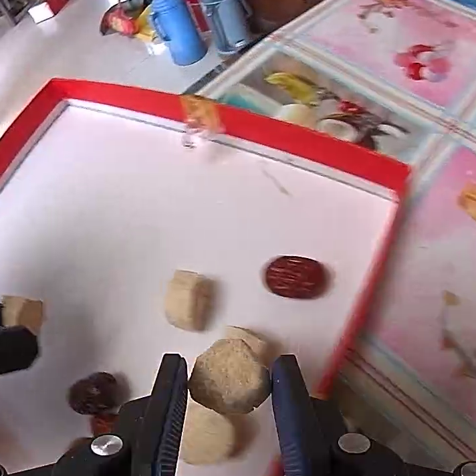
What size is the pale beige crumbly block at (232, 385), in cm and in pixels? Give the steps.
True span ≈ 2.2 cm
Edges: (204, 352), (252, 409)
Span in the image = √((252 − 204)² + (409 − 352)²) = 75 px
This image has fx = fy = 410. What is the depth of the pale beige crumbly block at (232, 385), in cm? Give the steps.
Distance from the camera = focal length × true span ÷ span in the image = 410 × 2.2 ÷ 75 = 12.0 cm
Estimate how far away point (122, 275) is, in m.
0.21
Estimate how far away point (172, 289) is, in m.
0.18
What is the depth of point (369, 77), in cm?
24.8
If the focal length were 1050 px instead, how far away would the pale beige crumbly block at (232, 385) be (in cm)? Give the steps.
Distance from the camera = focal length × true span ÷ span in the image = 1050 × 2.2 ÷ 75 = 30.8 cm
